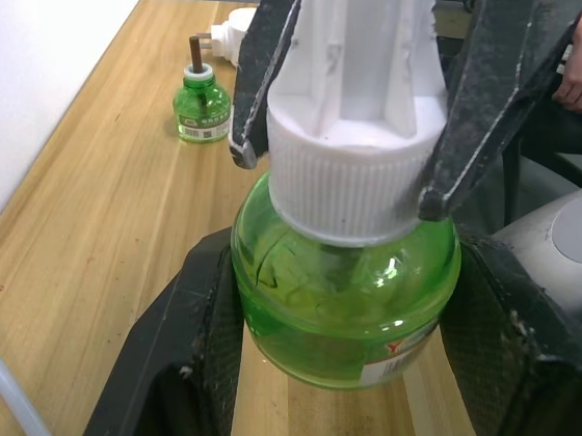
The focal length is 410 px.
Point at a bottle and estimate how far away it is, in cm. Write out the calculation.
Pixel: (203, 107)
Endpoints: (179, 89), (223, 89)
Span in pixels = 223 − 179 = 44 px
Real span ≈ 3.1 cm
Distance = focal length × real span ÷ span in pixels = 410 × 3.1 ÷ 44 = 28.9 cm
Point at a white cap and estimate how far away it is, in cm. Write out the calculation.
Pixel: (358, 93)
Endpoints: (268, 99), (445, 99)
Span in pixels = 445 − 268 = 177 px
Real span ≈ 2.5 cm
Distance = focal length × real span ÷ span in pixels = 410 × 2.5 ÷ 177 = 5.8 cm
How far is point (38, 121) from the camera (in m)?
0.309
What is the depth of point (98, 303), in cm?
20.0
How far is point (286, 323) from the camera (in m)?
0.068
